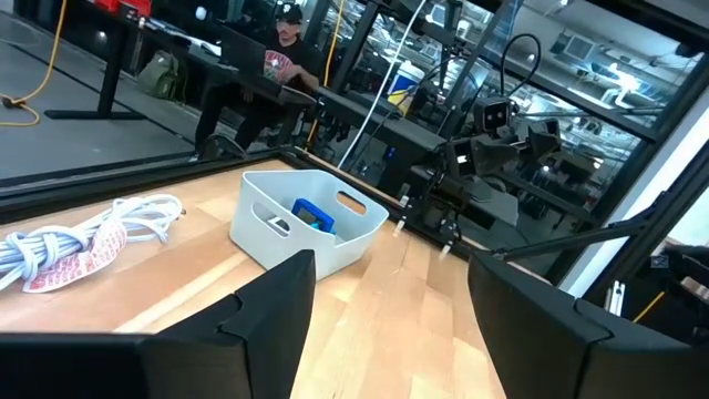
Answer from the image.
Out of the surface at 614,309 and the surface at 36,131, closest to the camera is the surface at 614,309.
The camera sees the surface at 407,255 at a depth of 64 cm.
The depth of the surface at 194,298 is 32 cm.
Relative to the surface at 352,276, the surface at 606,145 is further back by 269 cm.
